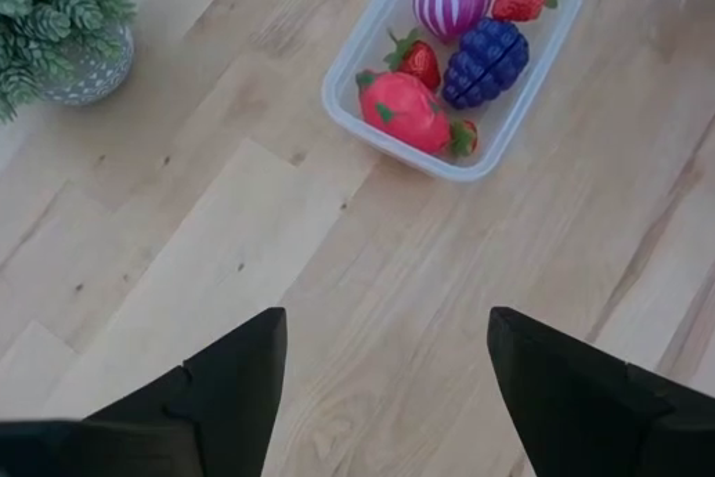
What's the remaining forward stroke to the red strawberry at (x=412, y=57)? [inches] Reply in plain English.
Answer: The along-axis distance from the fingertips to the red strawberry at (x=412, y=57) works out to 9.5 inches.
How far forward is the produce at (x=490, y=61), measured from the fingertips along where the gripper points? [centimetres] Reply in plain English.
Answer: The along-axis distance from the fingertips to the produce at (x=490, y=61) works out to 22.3 centimetres.
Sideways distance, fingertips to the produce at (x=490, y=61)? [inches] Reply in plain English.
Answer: Taken left-right from the claw, the produce at (x=490, y=61) is located 3.2 inches to the right.
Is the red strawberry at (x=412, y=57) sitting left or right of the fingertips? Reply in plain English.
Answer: In the photo, the red strawberry at (x=412, y=57) is found to the right of the gripper.
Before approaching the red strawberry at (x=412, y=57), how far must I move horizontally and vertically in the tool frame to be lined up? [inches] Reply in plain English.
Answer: To center the red strawberry at (x=412, y=57) on the tool axis, the gripper moves 1.3 inches to the right and 3.0 inches up.
